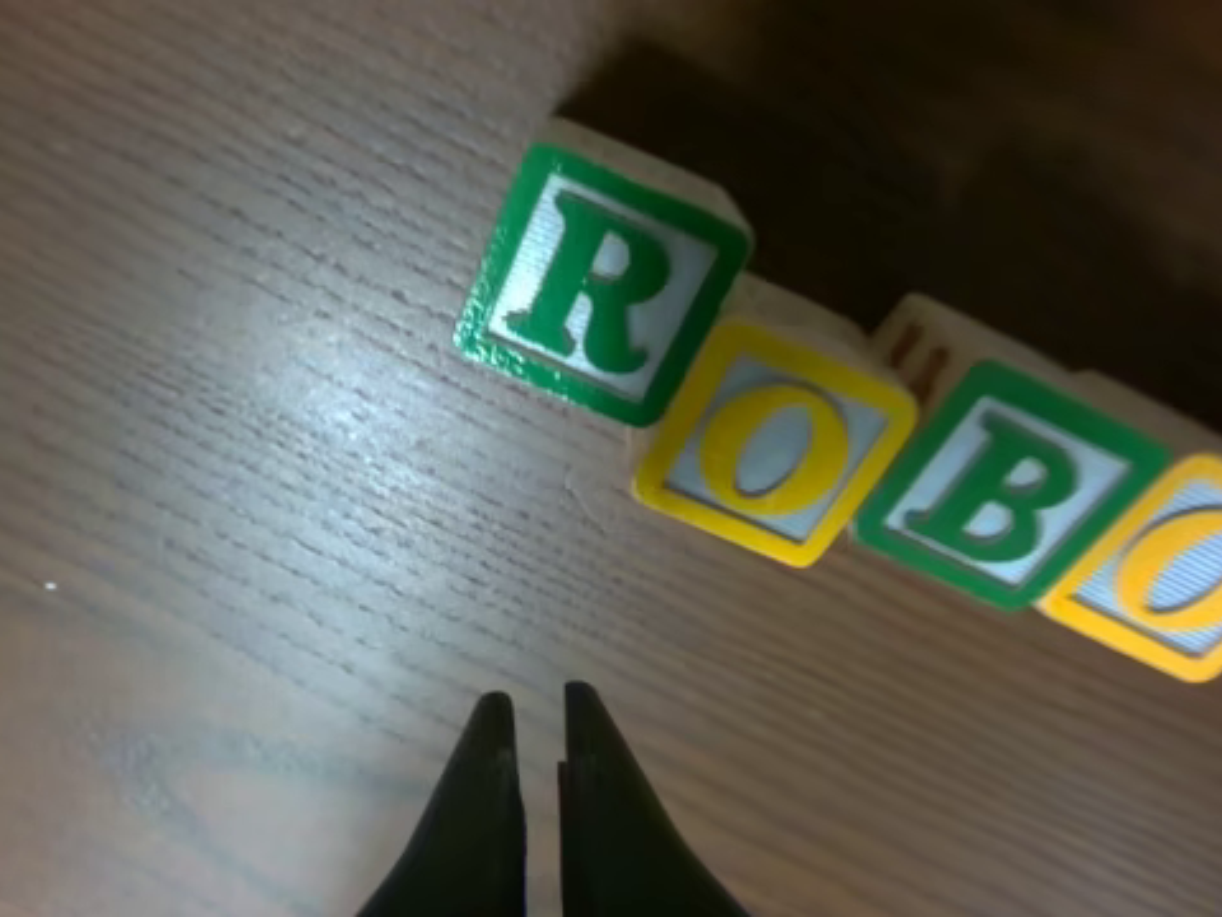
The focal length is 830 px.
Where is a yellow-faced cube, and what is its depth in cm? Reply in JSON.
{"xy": [790, 419], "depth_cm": 10.7}
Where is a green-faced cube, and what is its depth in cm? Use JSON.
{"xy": [614, 258], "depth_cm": 10.1}
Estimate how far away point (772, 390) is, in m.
0.106
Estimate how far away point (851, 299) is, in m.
0.130
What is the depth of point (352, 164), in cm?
13.0
